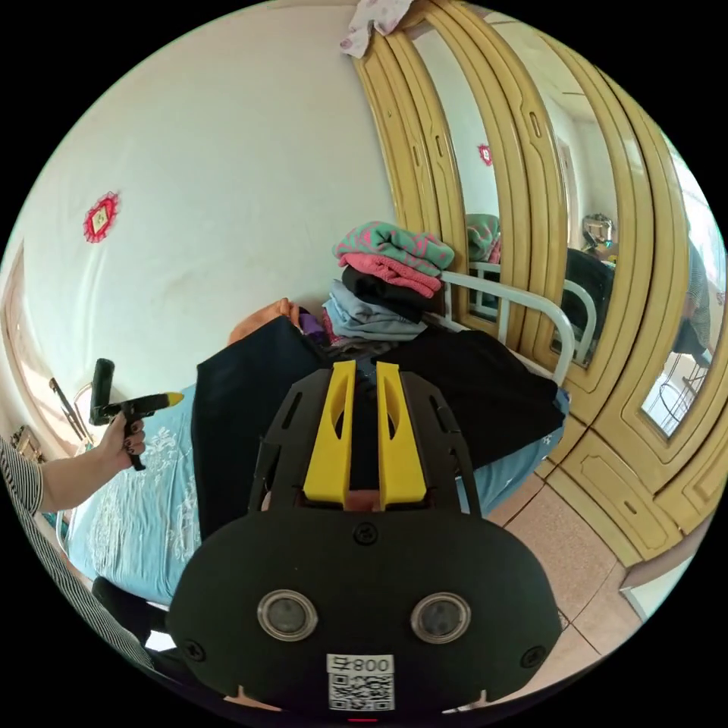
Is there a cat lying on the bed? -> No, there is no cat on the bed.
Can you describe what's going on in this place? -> This is a bedroom where folded clothes and towels are stacked on a bed, with dark garments spread out in front of them. A person in a striped top holds a black device with a yellow tip on the left, and a wooden wardrobe with mirrored panels stands on the right. A red decoration hangs on the pale wall.
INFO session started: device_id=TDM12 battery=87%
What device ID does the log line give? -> TDM12
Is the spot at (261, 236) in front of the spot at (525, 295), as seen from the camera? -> no
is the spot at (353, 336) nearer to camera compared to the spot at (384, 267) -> no
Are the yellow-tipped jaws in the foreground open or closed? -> They are open, with a gap between the two yellow fingers.
